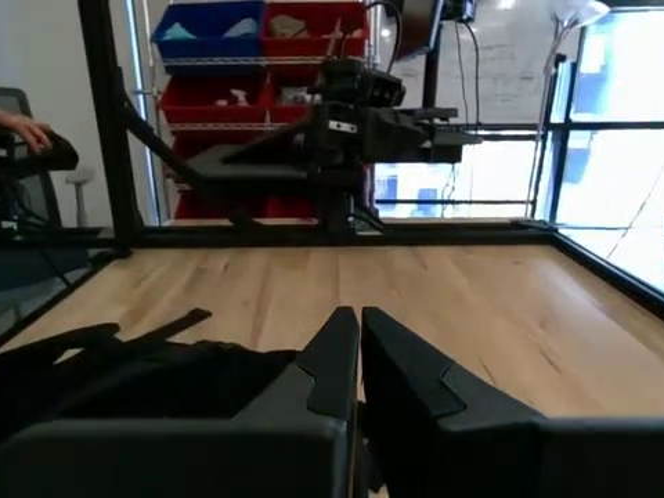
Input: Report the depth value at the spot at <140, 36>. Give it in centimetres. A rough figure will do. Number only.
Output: 274
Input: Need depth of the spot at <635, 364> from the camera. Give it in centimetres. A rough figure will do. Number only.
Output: 43
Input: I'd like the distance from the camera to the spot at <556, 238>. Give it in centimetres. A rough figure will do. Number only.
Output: 76
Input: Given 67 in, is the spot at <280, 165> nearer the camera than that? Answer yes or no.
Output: yes
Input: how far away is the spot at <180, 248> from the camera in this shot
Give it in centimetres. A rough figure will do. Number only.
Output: 77
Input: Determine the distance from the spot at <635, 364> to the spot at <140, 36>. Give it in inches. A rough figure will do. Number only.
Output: 122
